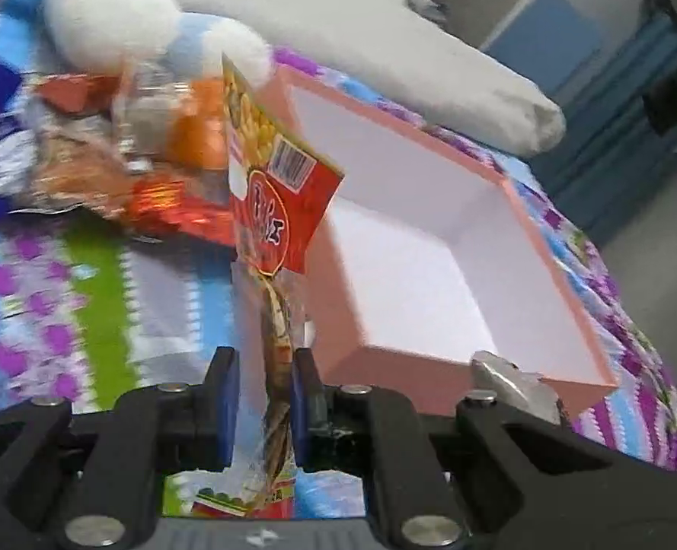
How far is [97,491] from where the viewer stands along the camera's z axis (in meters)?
0.066

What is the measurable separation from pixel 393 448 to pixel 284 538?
0.028 metres

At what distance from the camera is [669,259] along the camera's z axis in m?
2.276

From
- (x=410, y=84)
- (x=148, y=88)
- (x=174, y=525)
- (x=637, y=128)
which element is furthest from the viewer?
(x=637, y=128)

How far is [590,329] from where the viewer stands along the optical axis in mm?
554

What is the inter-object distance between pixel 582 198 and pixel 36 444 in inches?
108.83

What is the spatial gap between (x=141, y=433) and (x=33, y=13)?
56.8 cm

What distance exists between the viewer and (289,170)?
0.562ft

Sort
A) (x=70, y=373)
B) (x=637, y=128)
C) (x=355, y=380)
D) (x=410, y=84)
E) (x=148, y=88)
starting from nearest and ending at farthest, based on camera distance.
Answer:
(x=70, y=373) → (x=355, y=380) → (x=148, y=88) → (x=410, y=84) → (x=637, y=128)

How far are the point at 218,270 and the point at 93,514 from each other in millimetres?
398

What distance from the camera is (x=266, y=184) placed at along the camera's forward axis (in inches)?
6.57

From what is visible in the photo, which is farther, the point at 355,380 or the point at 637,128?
the point at 637,128

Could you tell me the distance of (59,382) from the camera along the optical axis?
0.987 feet

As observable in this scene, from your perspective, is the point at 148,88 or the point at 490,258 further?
the point at 490,258

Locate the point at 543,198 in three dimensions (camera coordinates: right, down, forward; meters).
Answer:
(0.434, -0.154, 1.143)

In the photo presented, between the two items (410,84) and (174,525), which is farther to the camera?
(410,84)

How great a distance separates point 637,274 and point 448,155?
2.157m

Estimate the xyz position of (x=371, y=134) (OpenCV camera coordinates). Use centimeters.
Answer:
(3.6, -14.7, 59.0)

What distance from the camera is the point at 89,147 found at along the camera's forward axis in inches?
16.42

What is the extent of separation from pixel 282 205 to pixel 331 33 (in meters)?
0.720

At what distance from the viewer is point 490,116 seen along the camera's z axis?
1.111 meters

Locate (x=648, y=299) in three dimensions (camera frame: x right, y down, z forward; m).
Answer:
(1.418, 0.133, 2.330)

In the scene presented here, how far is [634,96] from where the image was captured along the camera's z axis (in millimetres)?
2333
